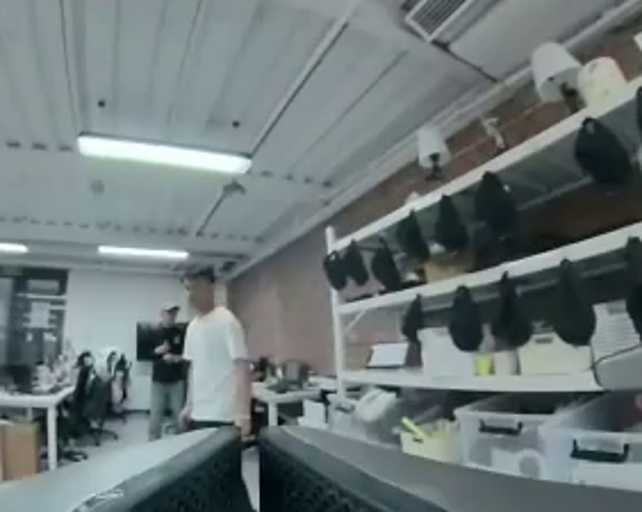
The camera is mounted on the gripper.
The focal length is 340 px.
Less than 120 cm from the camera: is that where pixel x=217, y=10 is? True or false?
false
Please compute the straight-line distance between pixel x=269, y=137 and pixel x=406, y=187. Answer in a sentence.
As the crow flies, pixel x=269, y=137 to pixel x=406, y=187 is 118 cm.
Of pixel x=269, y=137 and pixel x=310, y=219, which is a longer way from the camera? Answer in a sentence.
Out of pixel x=269, y=137 and pixel x=310, y=219, the one further from the camera is pixel x=310, y=219.
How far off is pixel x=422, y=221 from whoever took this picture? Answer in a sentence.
The camera sees pixel x=422, y=221 at a depth of 182 cm.
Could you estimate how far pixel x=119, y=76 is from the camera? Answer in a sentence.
Pixel x=119, y=76 appears at a camera distance of 180 cm.
